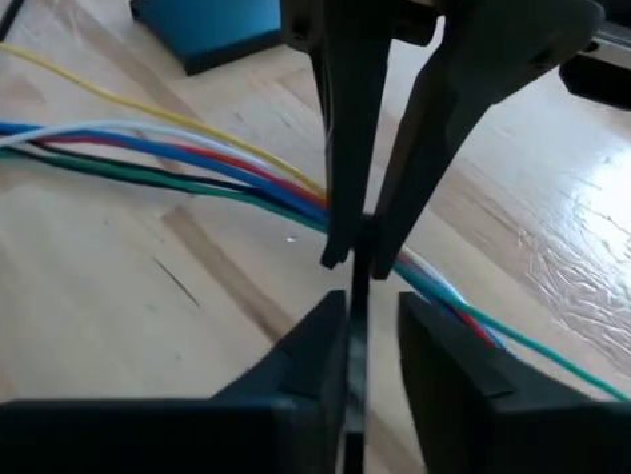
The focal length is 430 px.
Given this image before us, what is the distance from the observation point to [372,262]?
0.392ft

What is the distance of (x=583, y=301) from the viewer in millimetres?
169

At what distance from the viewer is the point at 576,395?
2.31 inches

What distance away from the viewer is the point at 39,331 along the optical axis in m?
0.13

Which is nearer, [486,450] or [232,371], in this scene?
[486,450]

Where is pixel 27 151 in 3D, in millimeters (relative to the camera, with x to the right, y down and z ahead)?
(-107, -32, 165)

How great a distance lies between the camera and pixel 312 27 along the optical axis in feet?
0.40

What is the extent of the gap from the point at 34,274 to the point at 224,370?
69mm

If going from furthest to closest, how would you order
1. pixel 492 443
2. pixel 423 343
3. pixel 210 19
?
pixel 210 19, pixel 423 343, pixel 492 443

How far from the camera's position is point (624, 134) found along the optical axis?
232 millimetres

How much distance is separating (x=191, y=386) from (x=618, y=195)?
0.692 ft

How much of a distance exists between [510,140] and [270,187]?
5.06 inches

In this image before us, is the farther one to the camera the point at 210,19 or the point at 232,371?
the point at 210,19

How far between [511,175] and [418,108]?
115mm

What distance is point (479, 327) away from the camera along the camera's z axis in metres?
0.15

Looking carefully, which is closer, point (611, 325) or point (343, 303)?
point (343, 303)

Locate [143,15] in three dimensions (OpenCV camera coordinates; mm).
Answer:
(-83, -107, 211)

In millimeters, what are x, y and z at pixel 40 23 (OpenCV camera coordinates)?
(-128, -100, 206)

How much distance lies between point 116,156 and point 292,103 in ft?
0.26

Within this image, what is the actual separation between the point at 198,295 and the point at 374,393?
0.07m

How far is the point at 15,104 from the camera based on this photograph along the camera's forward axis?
0.18m

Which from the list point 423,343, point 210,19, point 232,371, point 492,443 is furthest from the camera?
point 210,19

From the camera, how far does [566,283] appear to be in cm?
17.2
